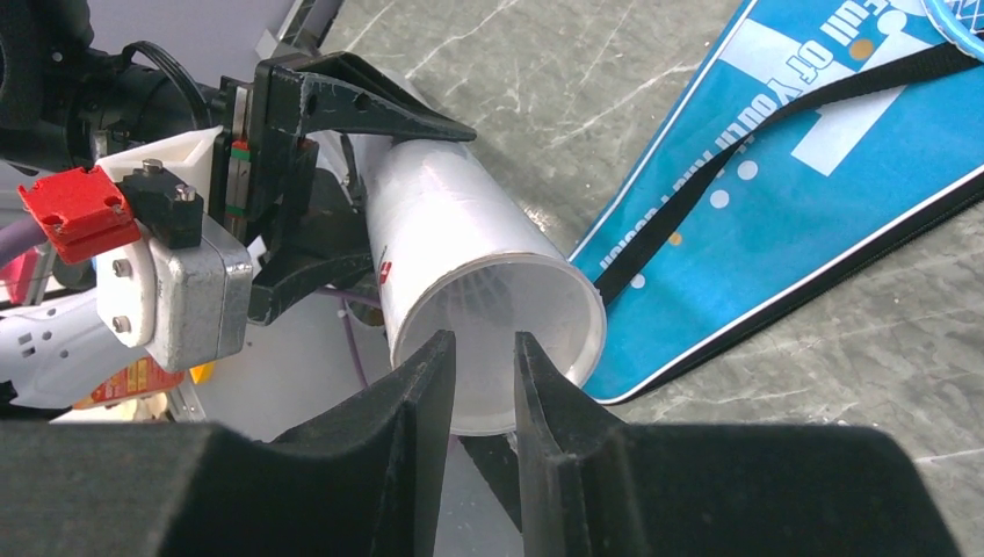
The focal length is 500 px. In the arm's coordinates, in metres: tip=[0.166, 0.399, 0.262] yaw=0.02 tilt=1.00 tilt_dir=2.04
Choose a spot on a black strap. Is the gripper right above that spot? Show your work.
Black strap: pixel (941, 60)
Where the gripper would land: (689, 301)
Offset right in the image ≈ 0.131 m
Offset up in the image ≈ 0.133 m
Image right, in the arm's axes = (cos(yaw), sin(yaw)) = (cos(0.02), sin(0.02)) = (1.000, 0.020)
Image up, in the arm's axes = (-sin(yaw), cos(yaw)) = (-0.020, 1.000)
Move = offset right * image right + offset up * image up = 0.131 * (1.000, 0.020) + 0.133 * (-0.020, 1.000) = (0.128, 0.136) m
Goal = tip + move = (0.166, 0.399) + (0.128, 0.136) = (0.294, 0.535) m
Length of the move = sqrt(0.128^2 + 0.136^2) = 0.187 m
Lined up (within 0.02 m)? 0.187 >= 0.02, so no
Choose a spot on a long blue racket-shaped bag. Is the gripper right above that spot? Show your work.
Long blue racket-shaped bag: pixel (811, 159)
Where the gripper would land: (689, 301)
Offset right in the image ≈ 0.071 m
Offset up in the image ≈ 0.088 m
Image right, in the arm's axes = (cos(yaw), sin(yaw)) = (cos(0.02), sin(0.02)) = (1.000, 0.020)
Image up, in the arm's axes = (-sin(yaw), cos(yaw)) = (-0.020, 1.000)
Move = offset right * image right + offset up * image up = 0.071 * (1.000, 0.020) + 0.088 * (-0.020, 1.000) = (0.069, 0.089) m
Goal = tip + move = (0.166, 0.399) + (0.069, 0.089) = (0.235, 0.488) m
Length of the move = sqrt(0.069^2 + 0.089^2) = 0.113 m
Lined up (within 0.02 m)? 0.113 >= 0.02, so no
